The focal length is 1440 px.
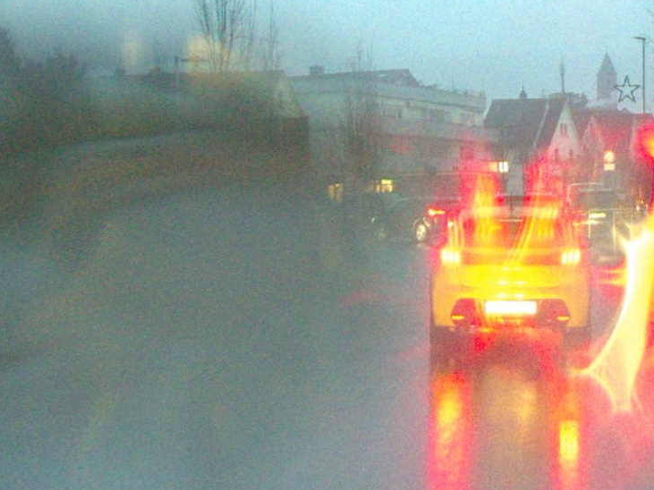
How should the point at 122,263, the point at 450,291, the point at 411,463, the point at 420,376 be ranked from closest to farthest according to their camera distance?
the point at 411,463 < the point at 420,376 < the point at 450,291 < the point at 122,263

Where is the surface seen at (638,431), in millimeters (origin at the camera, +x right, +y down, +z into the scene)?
(2052, 1179, 9424)

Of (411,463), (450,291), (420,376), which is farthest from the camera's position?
(450,291)

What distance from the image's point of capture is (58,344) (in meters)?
15.0

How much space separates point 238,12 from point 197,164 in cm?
2843

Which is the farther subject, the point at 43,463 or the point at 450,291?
the point at 450,291

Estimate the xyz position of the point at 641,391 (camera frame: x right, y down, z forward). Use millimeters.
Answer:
(2504, 1122, 11372)

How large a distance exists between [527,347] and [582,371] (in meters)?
0.61

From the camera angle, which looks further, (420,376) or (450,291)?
(450,291)

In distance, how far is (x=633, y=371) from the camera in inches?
493

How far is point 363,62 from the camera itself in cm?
6369

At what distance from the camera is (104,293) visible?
1877 centimetres

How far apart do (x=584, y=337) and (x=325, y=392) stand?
3917mm

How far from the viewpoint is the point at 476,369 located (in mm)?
14463

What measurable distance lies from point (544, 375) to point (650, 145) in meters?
63.2

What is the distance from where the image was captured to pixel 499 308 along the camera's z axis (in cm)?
1441

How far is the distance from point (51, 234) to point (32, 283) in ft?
8.99

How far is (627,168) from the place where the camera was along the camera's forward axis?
249 feet

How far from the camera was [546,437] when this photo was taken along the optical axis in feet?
47.2

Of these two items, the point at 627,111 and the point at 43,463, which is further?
the point at 627,111

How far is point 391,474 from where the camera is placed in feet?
25.8

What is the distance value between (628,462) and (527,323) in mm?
6032

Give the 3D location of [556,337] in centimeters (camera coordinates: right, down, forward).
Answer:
(229, 89, 1438)
